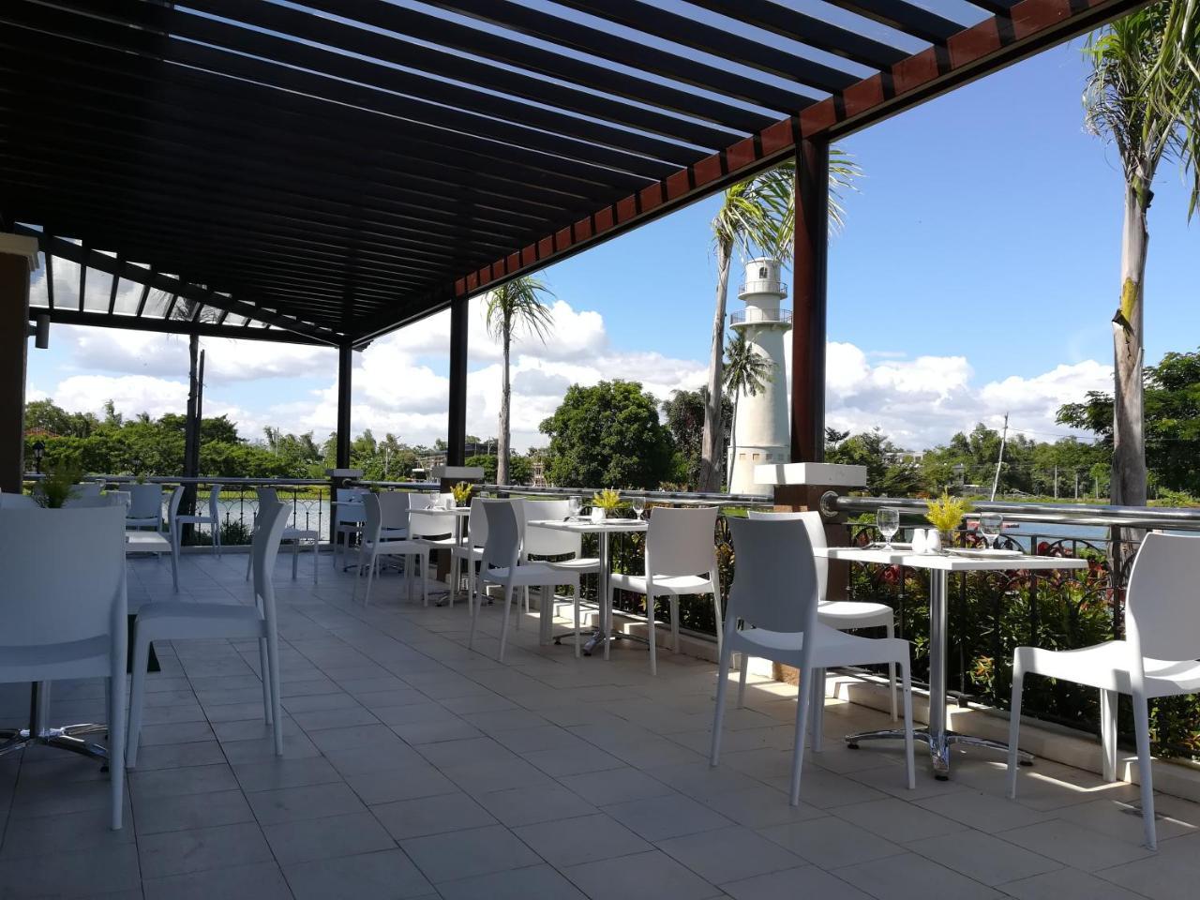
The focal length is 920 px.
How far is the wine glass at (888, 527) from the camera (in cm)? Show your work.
Edges: (887, 506), (888, 549)
Real size ~ 16.3 cm
Size in pixels = sqrt((888 - 887)**2 + (549 - 506)**2) = 43 px
Distance from the camera = focal length * real size / size in pixels = 920 * 16.3 / 43 = 348.7 cm
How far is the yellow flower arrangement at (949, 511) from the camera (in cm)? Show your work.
Edges: (926, 508), (969, 508)
Real size ~ 16.0 cm
Size in pixels = 969 - 926 = 43 px
Distance from the camera = focal length * real size / size in pixels = 920 * 16.0 / 43 = 342.3 cm
